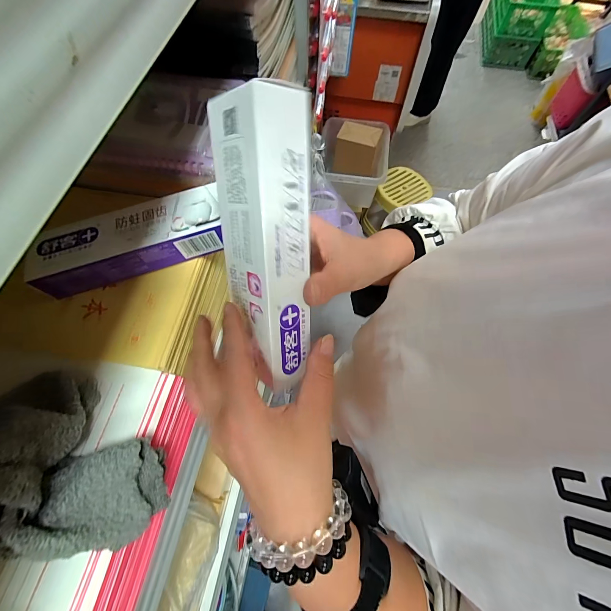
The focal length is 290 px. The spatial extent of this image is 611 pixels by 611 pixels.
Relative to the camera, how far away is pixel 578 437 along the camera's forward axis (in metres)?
0.124

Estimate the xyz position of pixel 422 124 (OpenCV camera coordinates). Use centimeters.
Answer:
(81.3, -126.3, 203.2)

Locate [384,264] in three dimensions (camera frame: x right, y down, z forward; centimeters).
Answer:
(6.8, -3.5, 25.1)

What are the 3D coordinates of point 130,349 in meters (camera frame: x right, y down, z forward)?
(-0.156, 0.039, 0.260)

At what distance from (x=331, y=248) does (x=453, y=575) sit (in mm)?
211

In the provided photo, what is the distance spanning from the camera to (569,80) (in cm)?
167.5

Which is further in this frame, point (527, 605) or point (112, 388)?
point (112, 388)

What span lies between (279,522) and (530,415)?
0.142m

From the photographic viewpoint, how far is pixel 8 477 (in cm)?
17.2

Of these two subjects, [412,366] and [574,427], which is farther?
[412,366]

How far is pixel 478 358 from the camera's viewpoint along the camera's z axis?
175 mm

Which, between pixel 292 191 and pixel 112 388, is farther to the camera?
pixel 112 388

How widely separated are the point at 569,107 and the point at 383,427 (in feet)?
8.227

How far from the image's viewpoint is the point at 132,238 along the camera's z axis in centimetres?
26.1

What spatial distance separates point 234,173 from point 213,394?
13.4 cm

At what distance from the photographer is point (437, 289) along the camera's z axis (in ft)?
0.708

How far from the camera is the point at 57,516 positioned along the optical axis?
0.629 feet

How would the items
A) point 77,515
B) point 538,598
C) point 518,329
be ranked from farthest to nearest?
point 77,515, point 518,329, point 538,598

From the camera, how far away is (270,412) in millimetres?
170

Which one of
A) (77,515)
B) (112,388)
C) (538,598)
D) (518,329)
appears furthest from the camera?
(112,388)

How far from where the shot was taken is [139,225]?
0.876ft

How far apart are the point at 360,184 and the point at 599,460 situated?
4.019 ft

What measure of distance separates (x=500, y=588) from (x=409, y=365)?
118 mm
